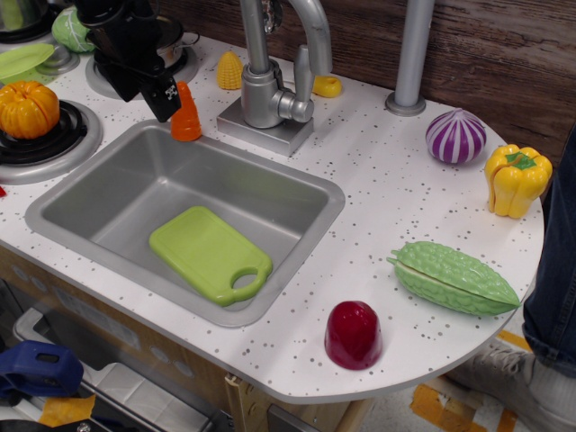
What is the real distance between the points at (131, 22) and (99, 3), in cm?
3.3
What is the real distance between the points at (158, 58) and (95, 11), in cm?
6.0
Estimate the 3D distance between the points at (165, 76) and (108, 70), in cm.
7.7
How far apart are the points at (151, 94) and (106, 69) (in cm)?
6.6
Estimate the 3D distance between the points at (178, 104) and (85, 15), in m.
0.113
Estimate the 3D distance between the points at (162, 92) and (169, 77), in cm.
1.4
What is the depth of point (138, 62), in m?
0.464
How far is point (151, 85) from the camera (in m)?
0.468
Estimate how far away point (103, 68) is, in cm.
50.0
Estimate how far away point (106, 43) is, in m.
0.456
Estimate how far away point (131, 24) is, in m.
0.452
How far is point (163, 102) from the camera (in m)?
0.497
